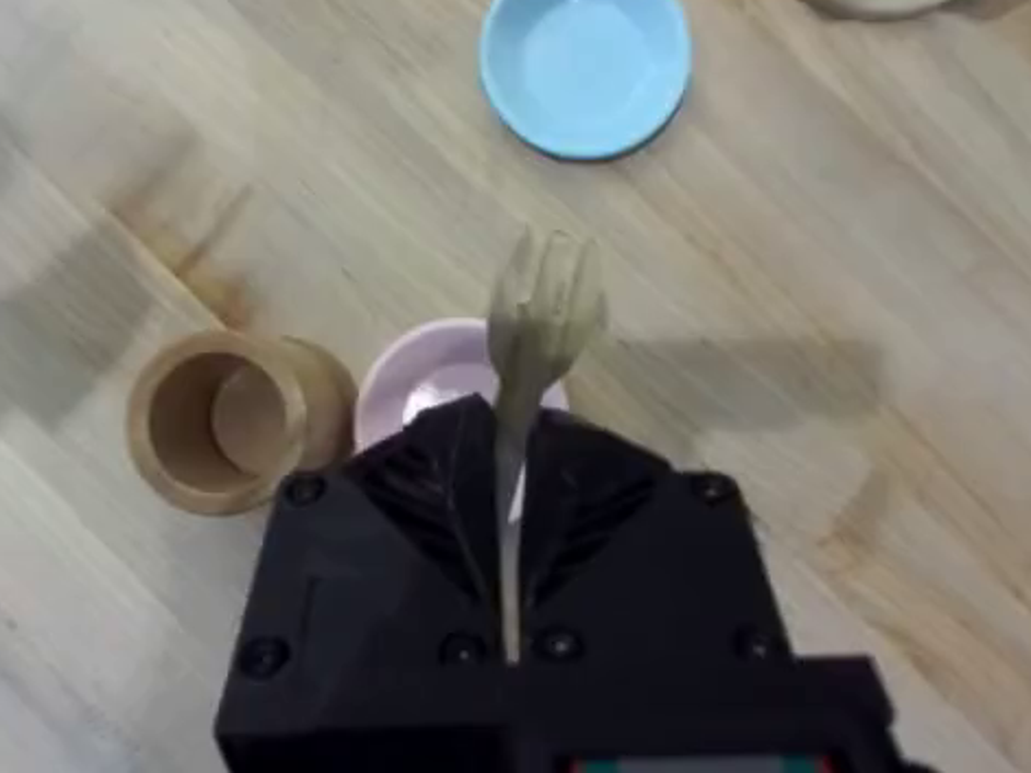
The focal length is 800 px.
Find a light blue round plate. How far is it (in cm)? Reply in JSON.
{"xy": [585, 42], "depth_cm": 30.8}
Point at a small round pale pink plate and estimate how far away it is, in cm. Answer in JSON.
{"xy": [434, 368], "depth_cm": 30.1}
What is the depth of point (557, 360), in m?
0.202
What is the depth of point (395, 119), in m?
0.311
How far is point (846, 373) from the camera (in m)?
0.304
